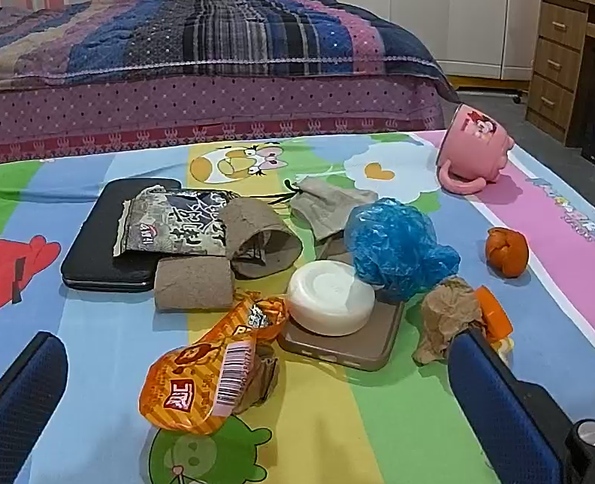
[request] How much farther into the scene does the spot at pixel x=568, y=75 lie than the spot at pixel x=391, y=79? (in centimetres)
[reply] 68.4 centimeters
[request] Please give distance of the spot at pixel x=568, y=75 from the spot at pixel x=65, y=91. (in centimetres)
[reply] 209.1 centimeters
[request] Where along the depth axis is the spot at pixel x=401, y=11, counting from the camera? (in centimetres)
[reply] 235.0 centimeters
[request] What is the distance between the camera and the spot at pixel x=206, y=199? (in centimetres)
[reply] 39.2 centimeters
[request] For this image, determine the depth of the spot at pixel x=65, y=91. (in centimetres)
[reply] 104.4 centimeters
[request] Compute the depth of the spot at pixel x=551, y=289 in camera coordinates. (in centimetres)
[reply] 34.5 centimeters
[request] Would you say the spot at pixel x=215, y=222 lies more than 20 centimeters from where the camera is? True or false?
[reply] true
